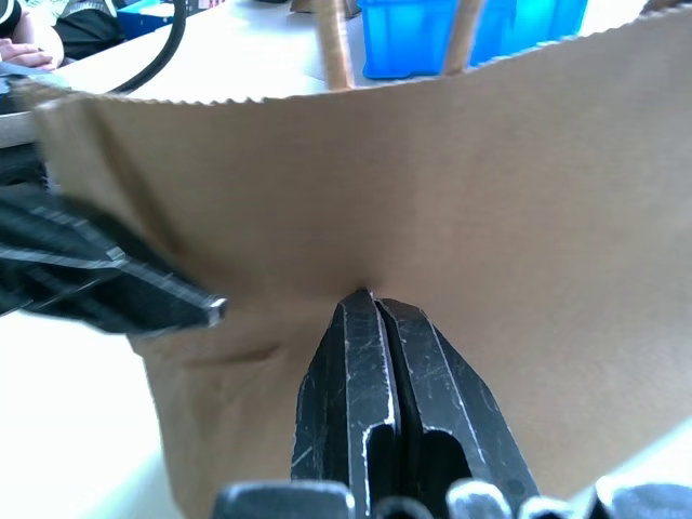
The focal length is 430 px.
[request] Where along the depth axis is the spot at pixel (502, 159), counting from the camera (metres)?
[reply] ~0.089 m
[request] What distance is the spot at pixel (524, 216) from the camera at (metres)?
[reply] ~0.098 m
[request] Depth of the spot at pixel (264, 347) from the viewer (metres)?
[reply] ~0.107 m
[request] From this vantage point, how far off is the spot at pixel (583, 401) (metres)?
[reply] ~0.123 m
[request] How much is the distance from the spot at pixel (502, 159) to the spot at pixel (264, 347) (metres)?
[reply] ~0.070 m
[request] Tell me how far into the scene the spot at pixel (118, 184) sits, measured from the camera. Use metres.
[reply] ~0.091 m
